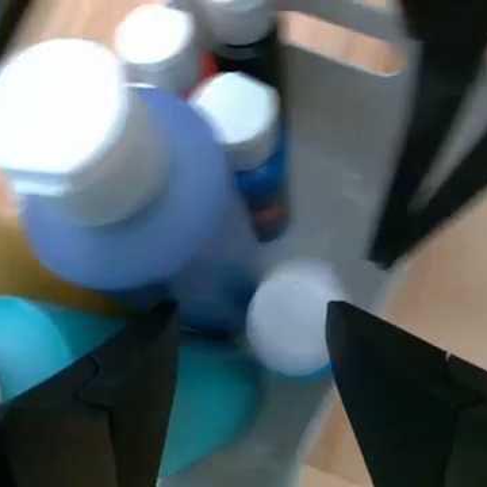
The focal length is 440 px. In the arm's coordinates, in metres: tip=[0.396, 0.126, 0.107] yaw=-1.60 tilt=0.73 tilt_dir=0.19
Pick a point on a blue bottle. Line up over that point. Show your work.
Blue bottle: pixel (158, 203)
Going straight down, the gripper lands at: (262, 333)
Offset right in the picture ~ -0.015 m
Offset up in the picture ~ 0.019 m
Picture right, in the arm's axes = (cos(yaw), sin(yaw)) = (cos(-1.60), sin(-1.60)) = (-0.029, -1.000)
Picture up, in the arm's axes = (-sin(yaw), cos(yaw)) = (1.000, -0.029)
Move = offset right * picture right + offset up * picture up = -0.015 * (-0.029, -1.000) + 0.019 * (1.000, -0.029) = (0.019, 0.014) m
New position = tip + move = (0.396, 0.126) + (0.019, 0.014) = (0.415, 0.140) m
Length of the move = sqrt(0.019**2 + 0.014**2) = 0.024 m
Already lined up (within 0.02 m)? 0.024 >= 0.02, so no
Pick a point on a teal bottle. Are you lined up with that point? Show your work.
Teal bottle: pixel (11, 344)
Going straight down, the gripper lands at: (262, 333)
Offset right in the picture ~ -0.044 m
Offset up in the picture ~ -0.008 m
Picture right, in the arm's axes = (cos(yaw), sin(yaw)) = (cos(-1.60), sin(-1.60)) = (-0.029, -1.000)
Picture up, in the arm's axes = (-sin(yaw), cos(yaw)) = (1.000, -0.029)
Move = offset right * picture right + offset up * picture up = -0.044 * (-0.029, -1.000) + (-0.008) * (1.000, -0.029) = (-0.007, 0.044) m
New position = tip + move = (0.396, 0.126) + (-0.007, 0.044) = (0.389, 0.170) m
Length of the move = sqrt((-0.007)**2 + 0.044**2) = 0.045 m
Lined up (within 0.02 m)? 0.045 >= 0.02, so no
